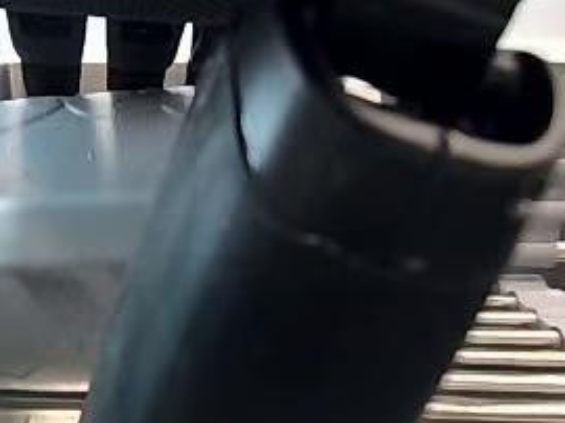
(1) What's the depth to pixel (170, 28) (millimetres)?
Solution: Approximately 102 millimeters
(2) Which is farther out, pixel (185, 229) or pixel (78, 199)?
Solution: Pixel (78, 199)
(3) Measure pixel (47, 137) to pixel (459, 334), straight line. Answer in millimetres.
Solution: Approximately 70 millimeters
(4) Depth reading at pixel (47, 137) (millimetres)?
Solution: Approximately 100 millimeters
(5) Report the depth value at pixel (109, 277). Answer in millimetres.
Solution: Approximately 99 millimeters
